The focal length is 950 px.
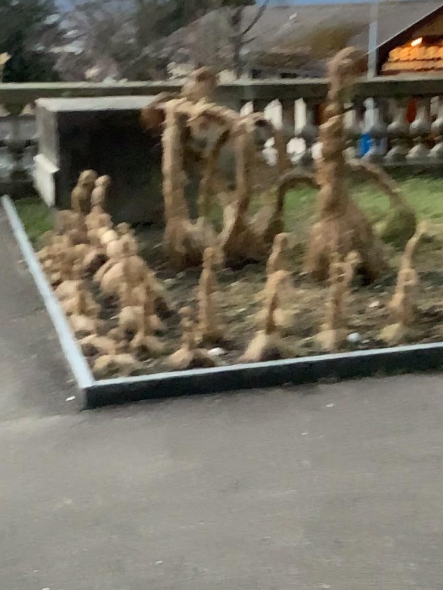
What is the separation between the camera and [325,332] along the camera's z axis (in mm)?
4534

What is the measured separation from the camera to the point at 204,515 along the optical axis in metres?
2.98

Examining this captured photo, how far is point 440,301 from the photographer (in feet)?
15.7

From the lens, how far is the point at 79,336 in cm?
449

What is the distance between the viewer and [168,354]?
14.0 ft

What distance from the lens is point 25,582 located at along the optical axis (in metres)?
2.61

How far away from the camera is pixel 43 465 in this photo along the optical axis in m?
3.32

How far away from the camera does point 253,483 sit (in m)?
3.19

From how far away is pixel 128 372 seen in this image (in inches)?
160

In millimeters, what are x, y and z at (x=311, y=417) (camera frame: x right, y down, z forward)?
(355, 481, 3728)
